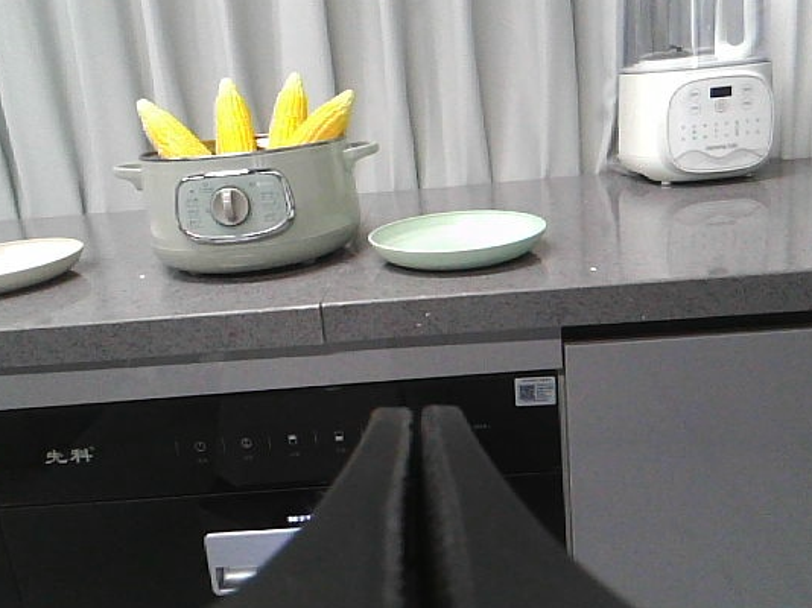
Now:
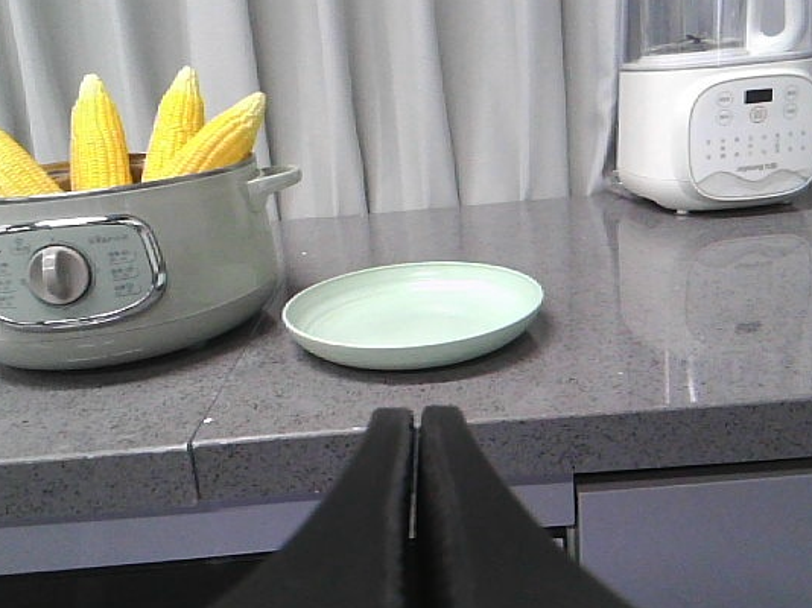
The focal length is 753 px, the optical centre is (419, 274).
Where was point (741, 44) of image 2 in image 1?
[711, 52]
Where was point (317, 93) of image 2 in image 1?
[379, 94]
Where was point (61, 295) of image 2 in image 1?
[232, 219]
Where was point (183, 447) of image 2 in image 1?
[316, 306]
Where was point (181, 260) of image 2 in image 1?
[302, 201]
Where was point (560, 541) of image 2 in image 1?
[552, 380]
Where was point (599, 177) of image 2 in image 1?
[605, 159]
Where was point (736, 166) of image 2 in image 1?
[705, 146]
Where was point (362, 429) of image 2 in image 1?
[426, 296]
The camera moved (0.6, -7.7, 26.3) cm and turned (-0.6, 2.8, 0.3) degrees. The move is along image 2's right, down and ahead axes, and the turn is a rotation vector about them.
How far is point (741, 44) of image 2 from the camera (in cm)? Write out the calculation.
Same point in image 1: (711, 52)
Lens distortion: small
With the camera's turn undone = (711, 52) rotated by (0.6, -2.8, -0.3) degrees = (669, 46)
Disparity in x = 669 − 741 = -72 px
Pixels from centre = 669 − 419 = 250 px
Depth = (focal length × move right − pixels from centre × move ahead) / disparity = (753 × 0.6 − 250 × 26.3) / (-72) = (451.8 − 6575) / (-72) = -6123.2 / (-72) = 85.0 cm
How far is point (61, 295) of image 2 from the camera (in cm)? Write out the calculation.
Same point in image 1: (232, 219)
Lens distortion: small
With the camera's turn undone = (232, 219) rotated by (0.6, -2.8, -0.3) degrees = (192, 211)
Disparity in x = 192 − 61 = 131 px
Pixels from centre = 192 − 419 = -227 px
Depth = (focal length × move right − pixels from centre × move ahead) / disparity = (753 × 0.6 − (-227) × 26.3) / 131 = (451.8 − (-5970.1)) / 131 = 6421.9 / 131 = 49.0 cm
